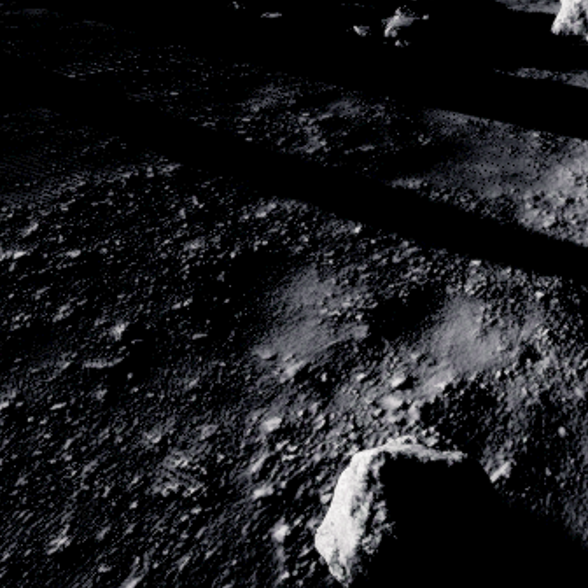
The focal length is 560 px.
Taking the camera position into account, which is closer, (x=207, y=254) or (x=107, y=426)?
(x=107, y=426)

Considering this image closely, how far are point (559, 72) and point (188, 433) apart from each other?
7.82m

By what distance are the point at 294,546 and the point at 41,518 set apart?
0.98 m

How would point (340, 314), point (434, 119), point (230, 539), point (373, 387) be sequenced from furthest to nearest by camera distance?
point (434, 119)
point (340, 314)
point (373, 387)
point (230, 539)

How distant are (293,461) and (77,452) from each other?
921mm

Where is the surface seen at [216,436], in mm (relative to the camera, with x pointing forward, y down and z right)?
(2615, 642, -341)

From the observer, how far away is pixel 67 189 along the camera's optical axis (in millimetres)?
4475

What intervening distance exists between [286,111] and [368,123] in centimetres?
95

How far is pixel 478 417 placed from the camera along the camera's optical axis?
2.60 metres

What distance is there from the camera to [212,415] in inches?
107

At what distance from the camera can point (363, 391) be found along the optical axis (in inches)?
110

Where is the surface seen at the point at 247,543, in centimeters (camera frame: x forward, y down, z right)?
(220, 95, -17)

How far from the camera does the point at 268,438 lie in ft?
8.54

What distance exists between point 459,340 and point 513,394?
474 millimetres

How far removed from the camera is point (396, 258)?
3.83 metres

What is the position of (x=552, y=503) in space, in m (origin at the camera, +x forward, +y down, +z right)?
(2.22, 0.85, 1.05)

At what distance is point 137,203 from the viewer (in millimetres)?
4353

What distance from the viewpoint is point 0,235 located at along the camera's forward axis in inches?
154

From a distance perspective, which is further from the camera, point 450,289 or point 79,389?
point 450,289

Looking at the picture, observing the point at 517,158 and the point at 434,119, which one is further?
the point at 434,119

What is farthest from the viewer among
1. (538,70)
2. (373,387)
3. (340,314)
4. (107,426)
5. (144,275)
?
(538,70)

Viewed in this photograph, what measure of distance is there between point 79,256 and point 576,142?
16.4ft

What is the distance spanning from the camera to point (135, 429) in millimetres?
2636
